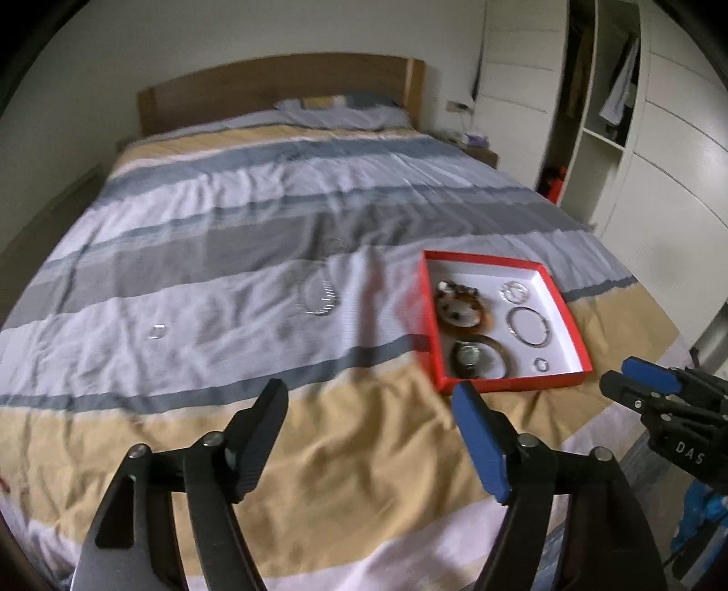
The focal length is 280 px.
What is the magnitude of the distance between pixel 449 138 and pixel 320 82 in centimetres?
98.8

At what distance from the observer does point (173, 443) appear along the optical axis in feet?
0.665

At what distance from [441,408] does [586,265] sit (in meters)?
0.481

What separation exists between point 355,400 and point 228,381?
13.7 cm

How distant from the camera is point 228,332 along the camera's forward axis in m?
0.307

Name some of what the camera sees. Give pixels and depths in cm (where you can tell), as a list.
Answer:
- watch [466, 353]: 31.0 cm
- red box [574, 328]: 30.3 cm
- silver bangle [528, 325]
- silver necklace [321, 298]
- small ring [157, 331]

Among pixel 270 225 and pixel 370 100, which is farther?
pixel 370 100

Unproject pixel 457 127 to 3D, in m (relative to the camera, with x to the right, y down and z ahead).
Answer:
(0.668, -1.389, 1.735)

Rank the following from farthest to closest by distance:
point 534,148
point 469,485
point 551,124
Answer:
point 534,148 → point 551,124 → point 469,485

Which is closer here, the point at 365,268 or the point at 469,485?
the point at 469,485

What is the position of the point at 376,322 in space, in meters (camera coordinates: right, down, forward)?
(0.008, 0.015, 0.334)

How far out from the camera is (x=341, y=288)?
377mm

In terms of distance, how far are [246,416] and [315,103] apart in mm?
1757

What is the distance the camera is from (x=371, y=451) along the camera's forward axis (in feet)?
0.756

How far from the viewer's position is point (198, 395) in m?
0.248

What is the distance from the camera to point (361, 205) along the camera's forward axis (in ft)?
1.827

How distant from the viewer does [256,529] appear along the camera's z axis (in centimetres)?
15.8

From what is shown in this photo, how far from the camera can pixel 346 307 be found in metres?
0.348
